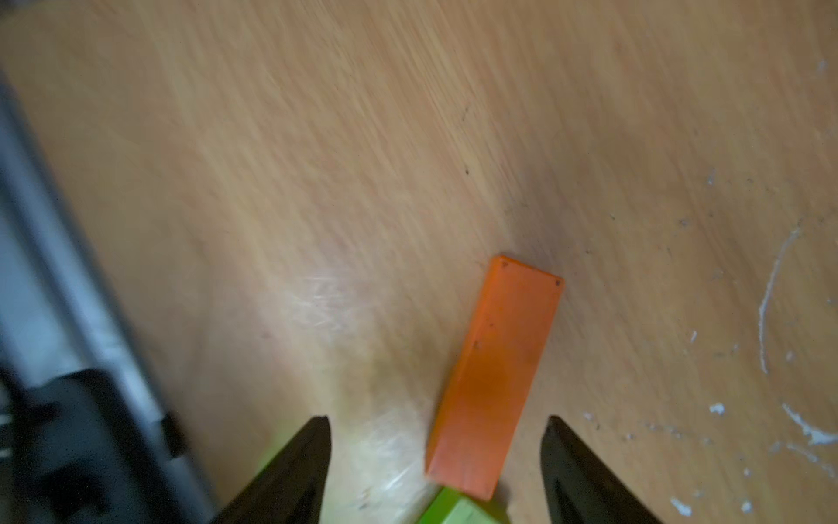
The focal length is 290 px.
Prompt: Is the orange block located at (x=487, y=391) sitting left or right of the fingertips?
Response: right

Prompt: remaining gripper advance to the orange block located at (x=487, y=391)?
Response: approx. 2.0cm

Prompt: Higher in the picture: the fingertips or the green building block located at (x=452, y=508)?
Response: the fingertips

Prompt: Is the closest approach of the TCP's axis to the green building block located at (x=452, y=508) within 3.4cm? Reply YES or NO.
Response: NO

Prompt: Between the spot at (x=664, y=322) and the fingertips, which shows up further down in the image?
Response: the fingertips

